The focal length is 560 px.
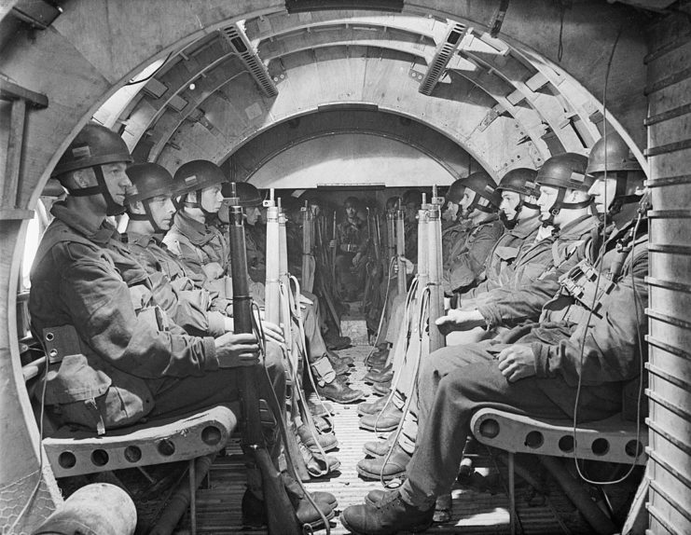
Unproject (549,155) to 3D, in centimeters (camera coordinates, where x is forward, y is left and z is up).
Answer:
(551, -201, 110)

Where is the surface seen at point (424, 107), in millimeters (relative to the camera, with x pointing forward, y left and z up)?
(6125, -865, 1745)

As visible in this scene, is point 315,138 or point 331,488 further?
point 315,138

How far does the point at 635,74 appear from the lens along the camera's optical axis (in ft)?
8.18

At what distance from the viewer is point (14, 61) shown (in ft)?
7.79

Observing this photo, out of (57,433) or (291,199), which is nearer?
(57,433)

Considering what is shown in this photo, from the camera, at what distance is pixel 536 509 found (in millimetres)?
3166

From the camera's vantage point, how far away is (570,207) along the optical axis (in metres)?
4.26

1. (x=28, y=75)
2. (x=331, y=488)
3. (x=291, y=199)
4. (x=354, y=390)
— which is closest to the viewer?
(x=28, y=75)

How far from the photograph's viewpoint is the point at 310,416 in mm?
4367

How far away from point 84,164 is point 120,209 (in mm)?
314

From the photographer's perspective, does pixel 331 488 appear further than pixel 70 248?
Yes

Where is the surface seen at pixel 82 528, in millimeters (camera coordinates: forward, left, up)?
(2191, 1027, -1021)

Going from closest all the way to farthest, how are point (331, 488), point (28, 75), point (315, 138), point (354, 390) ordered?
point (28, 75), point (331, 488), point (354, 390), point (315, 138)

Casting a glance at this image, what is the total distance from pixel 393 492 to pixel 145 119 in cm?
391

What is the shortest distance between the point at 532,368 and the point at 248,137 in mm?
4315

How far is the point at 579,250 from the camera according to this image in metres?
3.65

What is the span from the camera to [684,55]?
2.25m

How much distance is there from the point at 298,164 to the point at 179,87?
1.81 m

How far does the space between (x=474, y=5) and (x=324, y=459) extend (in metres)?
2.84

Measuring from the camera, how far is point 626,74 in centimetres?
250

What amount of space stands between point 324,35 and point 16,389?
15.3 ft

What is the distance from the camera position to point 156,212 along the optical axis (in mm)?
4668
